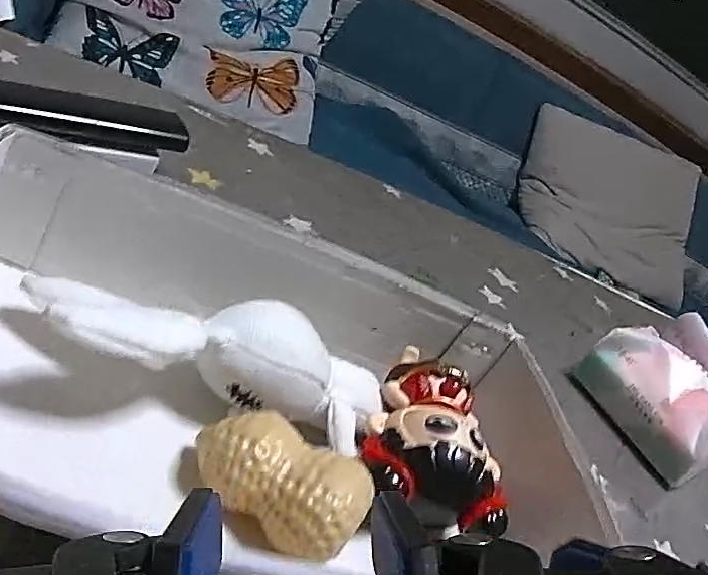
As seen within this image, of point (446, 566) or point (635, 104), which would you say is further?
point (635, 104)

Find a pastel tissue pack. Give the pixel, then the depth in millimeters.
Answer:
[661, 394], 506 millimeters

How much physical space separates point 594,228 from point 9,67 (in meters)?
1.813

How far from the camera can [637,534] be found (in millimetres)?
430

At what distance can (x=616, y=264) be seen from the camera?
2.045m

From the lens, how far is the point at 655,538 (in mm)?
436

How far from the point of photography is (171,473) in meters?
0.283

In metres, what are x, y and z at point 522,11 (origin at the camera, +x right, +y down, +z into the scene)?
(0.613, -0.991, 2.513)

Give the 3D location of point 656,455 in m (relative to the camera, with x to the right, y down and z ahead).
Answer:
(0.221, 0.119, 0.502)

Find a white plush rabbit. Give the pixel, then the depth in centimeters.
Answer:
[233, 345], 29.7 centimeters

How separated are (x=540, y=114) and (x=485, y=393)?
183.5 cm

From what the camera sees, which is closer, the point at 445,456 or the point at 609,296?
the point at 445,456

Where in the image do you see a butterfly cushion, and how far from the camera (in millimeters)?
[214, 13], 1537 millimeters

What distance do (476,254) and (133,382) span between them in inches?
16.37

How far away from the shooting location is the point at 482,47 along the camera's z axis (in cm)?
199.2

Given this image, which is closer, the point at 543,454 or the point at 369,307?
the point at 543,454

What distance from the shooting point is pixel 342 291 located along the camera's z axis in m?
0.366

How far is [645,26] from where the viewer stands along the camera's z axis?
9.237ft

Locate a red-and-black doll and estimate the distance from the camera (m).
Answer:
(434, 435), 0.308 m

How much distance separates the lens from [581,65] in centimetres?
240.5

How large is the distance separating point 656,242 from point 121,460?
2.107 metres

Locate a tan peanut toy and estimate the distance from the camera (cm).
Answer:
[283, 490], 26.2 cm
